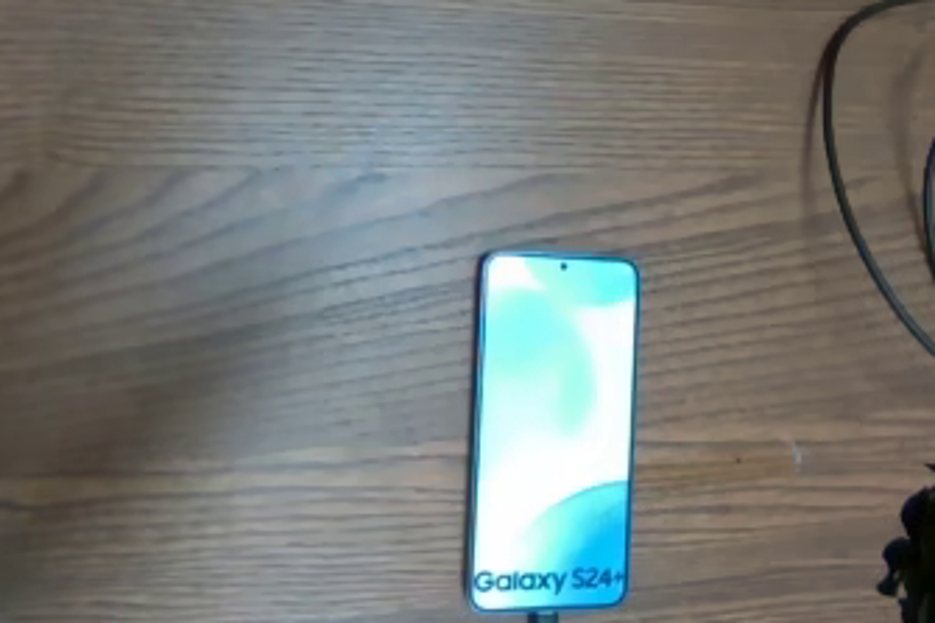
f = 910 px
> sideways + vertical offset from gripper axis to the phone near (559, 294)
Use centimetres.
6.4cm to the right / 13.5cm down
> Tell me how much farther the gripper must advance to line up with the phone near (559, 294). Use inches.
11.1in
